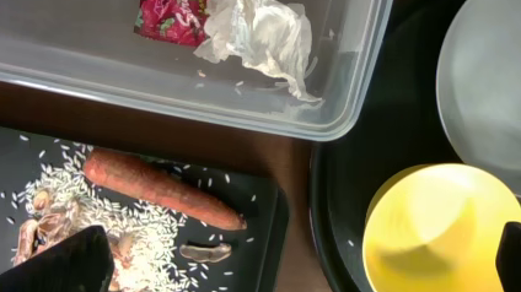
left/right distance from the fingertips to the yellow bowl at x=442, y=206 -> Right 0.110 m
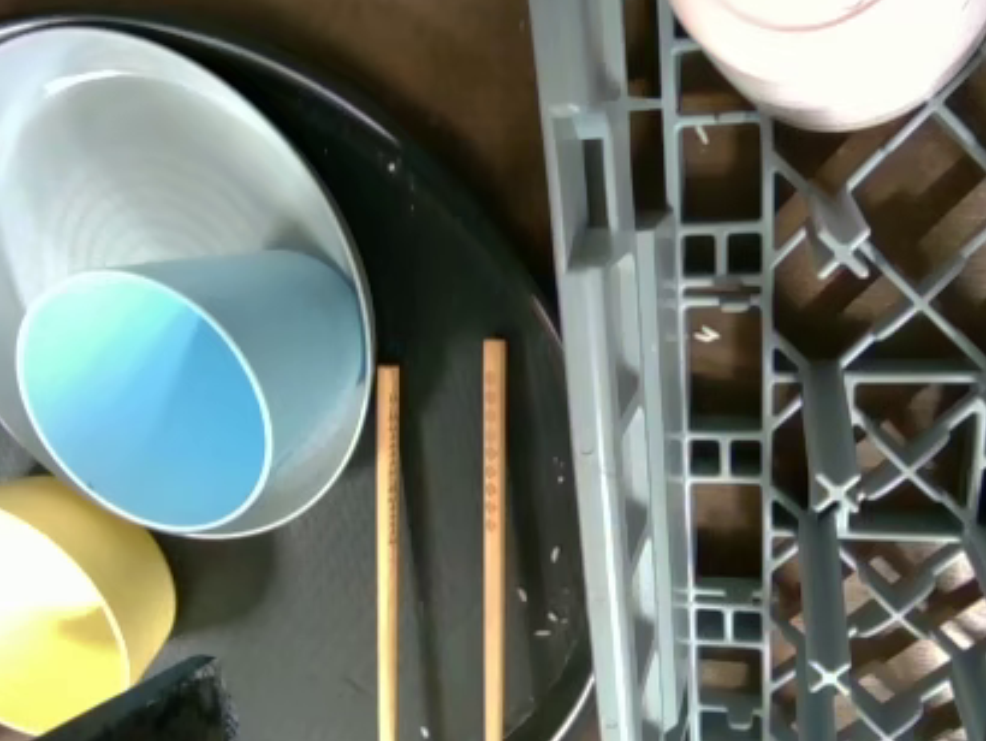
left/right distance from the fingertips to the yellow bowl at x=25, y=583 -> Left 0.275 m
